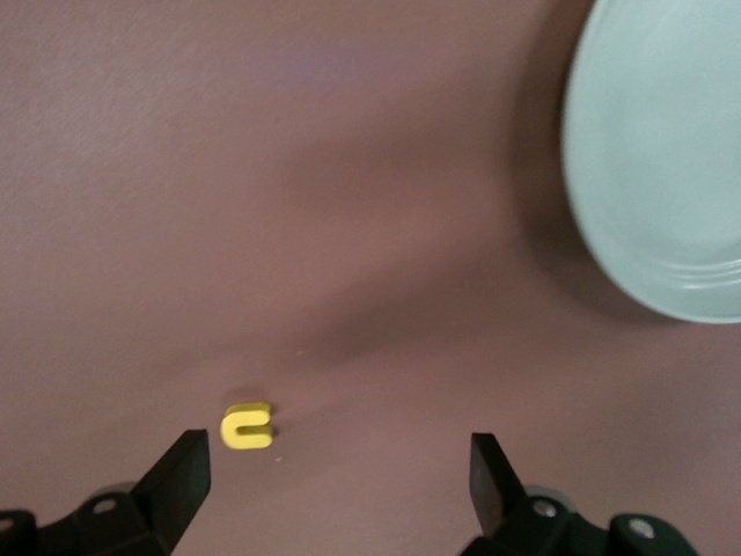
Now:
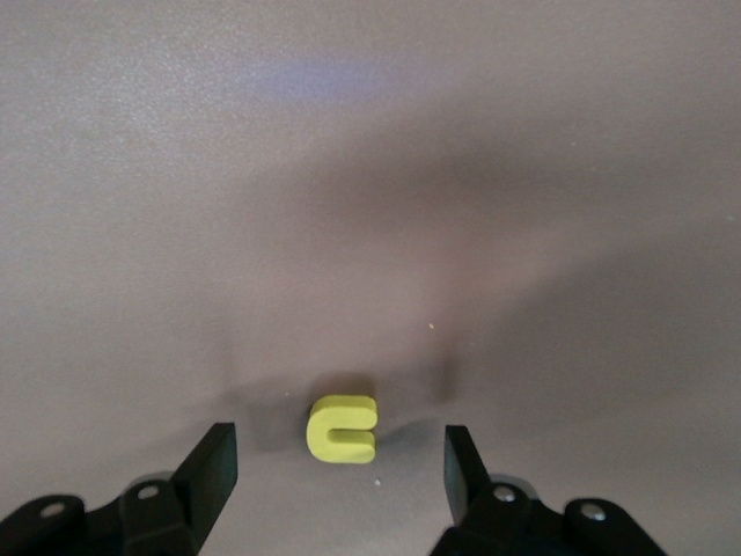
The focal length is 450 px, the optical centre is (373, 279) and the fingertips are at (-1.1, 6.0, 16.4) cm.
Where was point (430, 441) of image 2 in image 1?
[314, 427]
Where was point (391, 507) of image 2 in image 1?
[292, 473]
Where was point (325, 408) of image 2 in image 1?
[233, 413]
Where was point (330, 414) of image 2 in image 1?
[237, 416]
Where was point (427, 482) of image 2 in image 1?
[318, 455]
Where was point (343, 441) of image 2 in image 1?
[247, 434]
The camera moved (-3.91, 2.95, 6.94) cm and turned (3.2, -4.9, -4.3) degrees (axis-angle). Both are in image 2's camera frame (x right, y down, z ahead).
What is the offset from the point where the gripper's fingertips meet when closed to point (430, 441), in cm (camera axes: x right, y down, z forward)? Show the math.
Same point in image 1: (314, 427)
Lens distortion: small
Without the rotation = (314, 427) rotated by (-3.2, 4.9, 4.3) degrees = (340, 450)
Disparity in x = 340 - 430 = -90 px
Pixels from centre = 340 - 373 = -33 px
Depth = (focal length * move right - pixels from centre * move ahead) / disparity = (450 * (-3.91) - (-33) * 6.94) / (-90) = (-1759.5 - (-229.02)) / (-90) = -1530.48 / (-90) = 17.0 cm
Right of the camera = (x - centre x) * depth / focal length = (430 - 373) * 17.0 / 450 = 2.2 cm
Down from the camera = (y - centre y) * depth / focal length = (441 - 279) * 17.0 / 450 = 6.1 cm
Offset = (right, down, depth) - fingertips = (2.2, 6.1, 17.0) - (-1.1, 6.0, 16.4) = (3.3, 0.1, 0.6) cm
Would closing now pinch that exact spot? maybe
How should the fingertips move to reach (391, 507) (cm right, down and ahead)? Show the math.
Same point in image 1: (292, 473)
Lens distortion: small
Without the rotation = (292, 473) rotated by (-3.2, 4.9, 4.3) degrees = (314, 495)
Disparity in x = 314 - 391 = -77 px
Pixels from centre = 314 - 373 = -59 px
Depth = (focal length * move right - pixels from centre * move ahead) / disparity = (450 * (-3.91) - (-59) * 6.94) / (-77) = (-1759.5 - (-409.46)) / (-77) = -1350.04 / (-77) = 17.5 cm
Right of the camera = (x - centre x) * depth / focal length = (391 - 373) * 17.5 / 450 = 0.7 cm
Down from the camera = (y - centre y) * depth / focal length = (507 - 279) * 17.5 / 450 = 8.9 cm
Offset = (right, down, depth) - fingertips = (0.7, 8.9, 17.5) - (-1.1, 6.0, 16.4) = (1.8, 2.9, 1.1) cm
Would closing now pinch that exact spot? no
